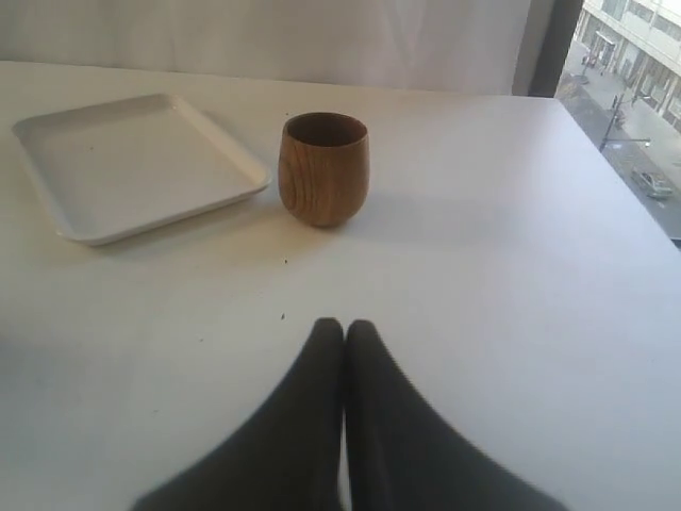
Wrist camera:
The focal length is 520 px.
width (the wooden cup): 7 cm
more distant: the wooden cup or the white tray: the white tray
